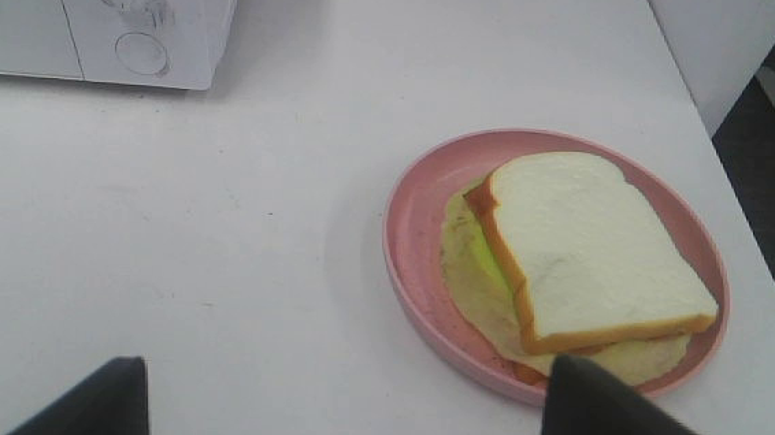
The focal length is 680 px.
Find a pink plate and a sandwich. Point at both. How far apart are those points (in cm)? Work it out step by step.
Pink plate: at (463, 159), depth ≈ 47.9 cm
Sandwich: at (560, 260), depth ≈ 38.7 cm
Gap in the image plane ≈ 7.7 cm
Depth gap = 47.9 - 38.7 = 9.2 cm
Distance = sqrt(gap in the image plane^2 + depth gap^2) = sqrt(7.7^2 + 9.2^2) = 12.0 cm
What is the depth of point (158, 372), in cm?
38.3
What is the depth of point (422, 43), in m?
0.598
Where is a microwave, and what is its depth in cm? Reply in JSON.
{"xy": [119, 4], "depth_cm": 43.9}
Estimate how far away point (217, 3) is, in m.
0.496
